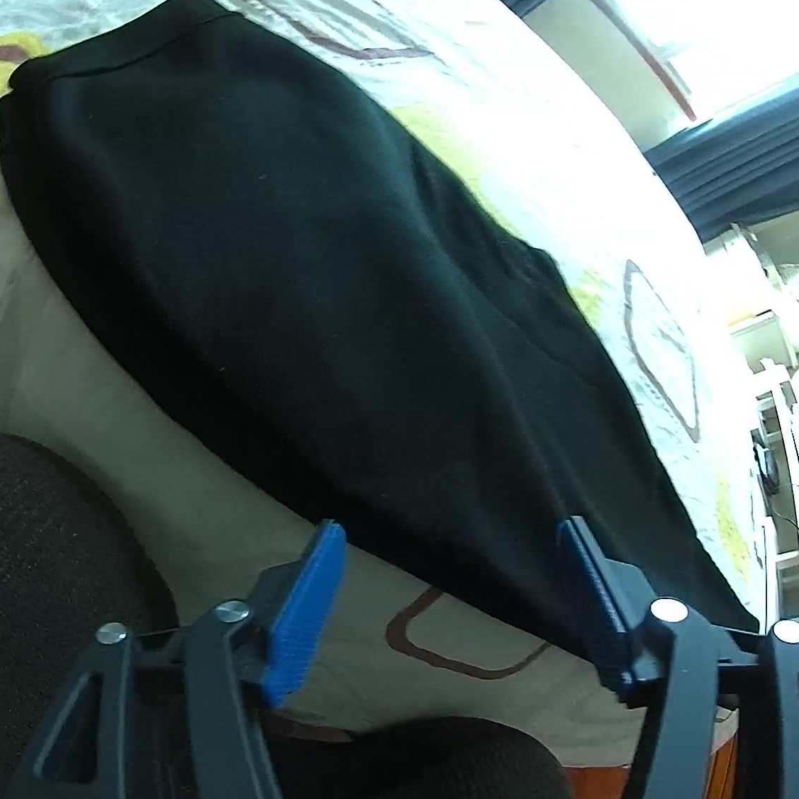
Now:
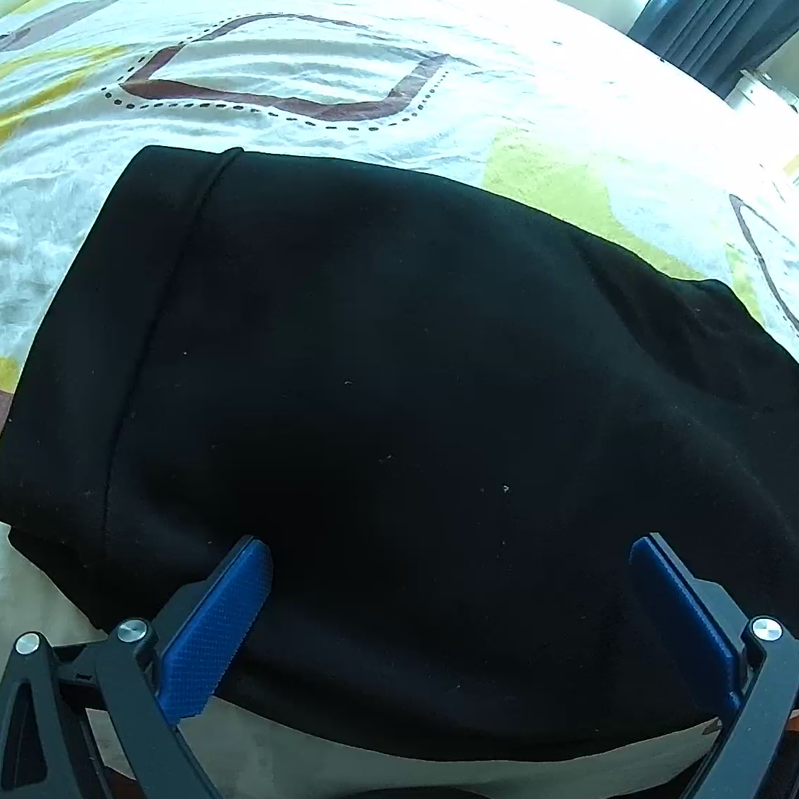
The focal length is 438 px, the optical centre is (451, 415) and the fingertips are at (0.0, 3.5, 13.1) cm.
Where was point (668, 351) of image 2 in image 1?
[454, 244]
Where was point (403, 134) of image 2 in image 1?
[352, 68]
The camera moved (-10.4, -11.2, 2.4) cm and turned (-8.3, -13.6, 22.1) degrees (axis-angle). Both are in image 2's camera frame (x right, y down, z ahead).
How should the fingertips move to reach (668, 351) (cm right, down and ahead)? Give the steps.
In image 1: (454, 244)
Lens distortion: significant, but it mostly cancels in the depth
With the camera's turn undone = (454, 244) rotated by (8.3, 13.6, -22.1) degrees = (477, 157)
Disparity in y = 157 - 351 = -194 px
Pixels from centre = 157 - 415 = -258 px
Depth = (focal length * move down - pixels from centre * move ahead) / disparity = (438 * (-11.2) - (-258) * 2.4) / (-194) = (-4905.6 - (-619.2)) / (-194) = -4286.4 / (-194) = 22.1 cm
Right of the camera ≈ 12.1 cm
Down from the camera ≈ -3.5 cm
From the fingertips = (right, down, depth) - fingertips = (12.1, -3.5, 22.1) - (0.0, 3.5, 13.1) = (12.1, -7.0, 9.0) cm
Between the fingers? no
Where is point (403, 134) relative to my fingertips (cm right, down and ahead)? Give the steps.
In image 1: (352, 68)
Lens distortion: too large to triangulate
Estimated depth ≈ 22.9 cm
Right of the camera ≈ -2.9 cm
Down from the camera ≈ -17.4 cm
From the fingertips = (right, down, depth) - fingertips = (-2.9, -17.4, 22.9) - (0.0, 3.5, 13.1) = (-2.9, -20.9, 9.8) cm
Between the fingers? no
